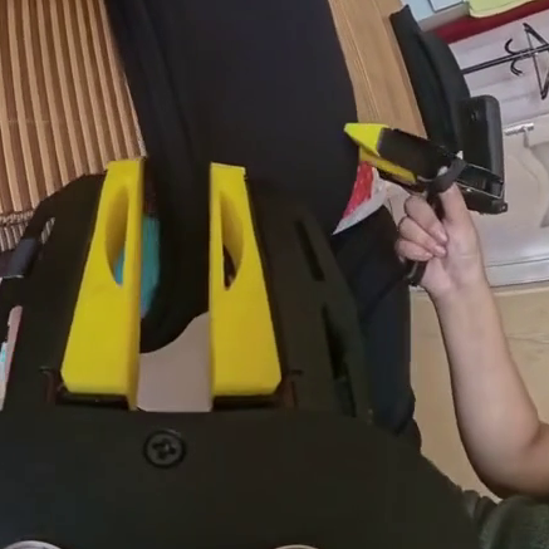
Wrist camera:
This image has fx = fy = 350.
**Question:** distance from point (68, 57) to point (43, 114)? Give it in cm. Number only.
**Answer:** 3.8

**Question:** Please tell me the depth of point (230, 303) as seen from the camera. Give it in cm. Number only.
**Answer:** 8.1

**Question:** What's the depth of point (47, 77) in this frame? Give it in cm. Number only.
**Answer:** 12.4

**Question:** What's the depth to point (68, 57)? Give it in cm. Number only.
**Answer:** 13.2

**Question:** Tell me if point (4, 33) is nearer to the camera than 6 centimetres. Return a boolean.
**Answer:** false

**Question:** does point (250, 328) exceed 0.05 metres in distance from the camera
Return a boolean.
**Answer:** true

